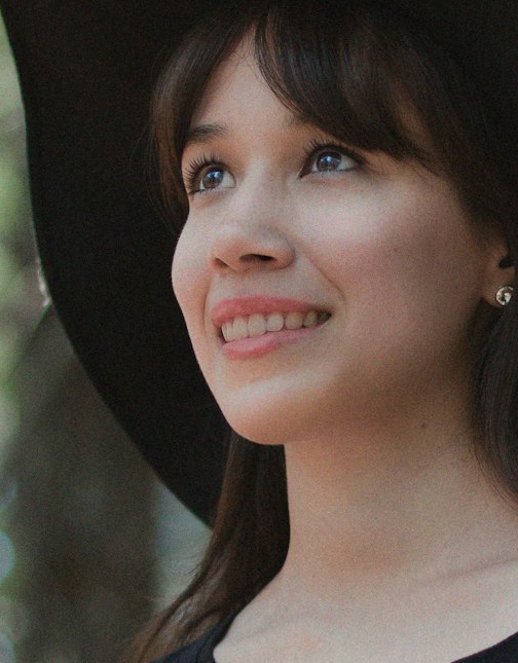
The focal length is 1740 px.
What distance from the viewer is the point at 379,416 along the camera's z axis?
85.0 inches

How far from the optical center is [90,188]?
8.70 feet

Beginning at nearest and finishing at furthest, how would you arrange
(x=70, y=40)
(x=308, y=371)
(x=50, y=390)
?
1. (x=308, y=371)
2. (x=70, y=40)
3. (x=50, y=390)

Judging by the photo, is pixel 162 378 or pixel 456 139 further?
pixel 162 378

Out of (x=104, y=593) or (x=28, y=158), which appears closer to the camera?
(x=28, y=158)

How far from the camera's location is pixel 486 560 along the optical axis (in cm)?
210

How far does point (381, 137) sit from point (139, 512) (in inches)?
97.7

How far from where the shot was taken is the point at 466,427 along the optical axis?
2200 millimetres

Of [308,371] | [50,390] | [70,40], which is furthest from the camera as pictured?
[50,390]

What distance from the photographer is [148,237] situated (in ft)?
8.79

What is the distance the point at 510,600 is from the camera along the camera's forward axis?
2021 mm

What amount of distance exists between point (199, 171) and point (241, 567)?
0.62m

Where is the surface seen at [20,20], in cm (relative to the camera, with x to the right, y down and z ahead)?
(-34, -45, 248)

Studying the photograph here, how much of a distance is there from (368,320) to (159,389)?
0.73 meters

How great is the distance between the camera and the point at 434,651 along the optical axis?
2034 mm

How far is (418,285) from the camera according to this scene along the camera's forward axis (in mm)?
2105

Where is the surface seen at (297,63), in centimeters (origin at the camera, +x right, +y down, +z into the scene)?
(5, -33, 214)

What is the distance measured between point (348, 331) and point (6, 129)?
386 cm

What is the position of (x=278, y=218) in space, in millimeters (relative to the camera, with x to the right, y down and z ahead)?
(23, -136, 2096)

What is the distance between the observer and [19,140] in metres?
5.30

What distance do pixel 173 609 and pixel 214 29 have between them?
34.7 inches

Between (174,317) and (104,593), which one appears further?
(104,593)

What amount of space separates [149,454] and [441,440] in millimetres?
696
